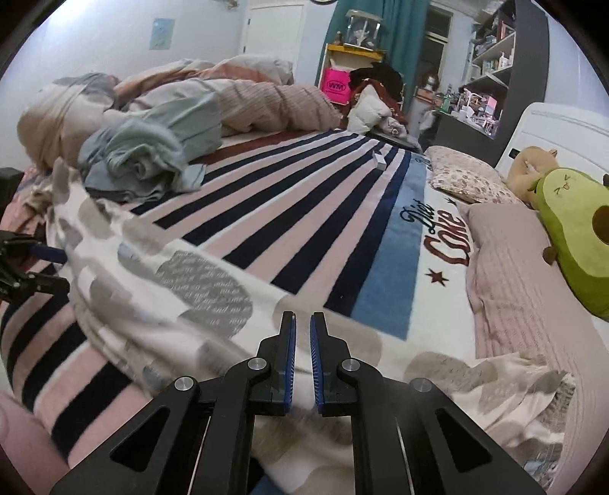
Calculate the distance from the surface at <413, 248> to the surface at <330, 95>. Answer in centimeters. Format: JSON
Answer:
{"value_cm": 250.6}
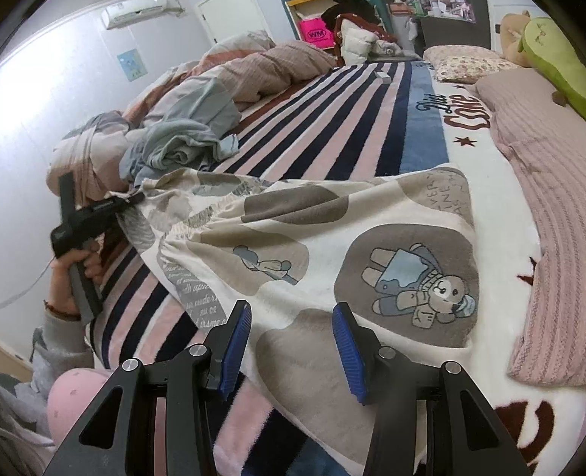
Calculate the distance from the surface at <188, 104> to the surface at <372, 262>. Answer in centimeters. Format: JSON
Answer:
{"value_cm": 55.4}
